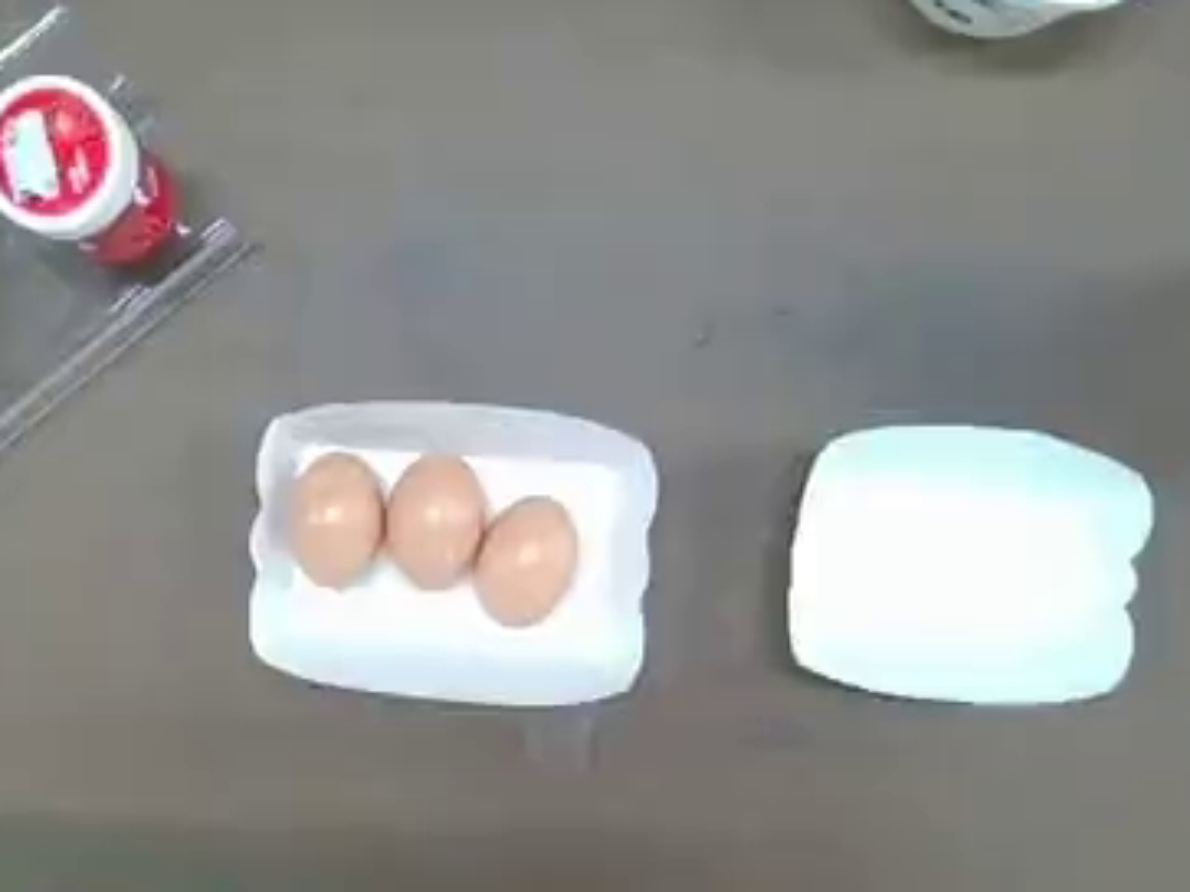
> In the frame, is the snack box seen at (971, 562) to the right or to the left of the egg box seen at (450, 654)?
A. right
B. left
A
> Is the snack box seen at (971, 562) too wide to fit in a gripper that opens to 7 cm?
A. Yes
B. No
A
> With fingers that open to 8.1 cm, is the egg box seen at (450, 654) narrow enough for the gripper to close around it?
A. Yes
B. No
B
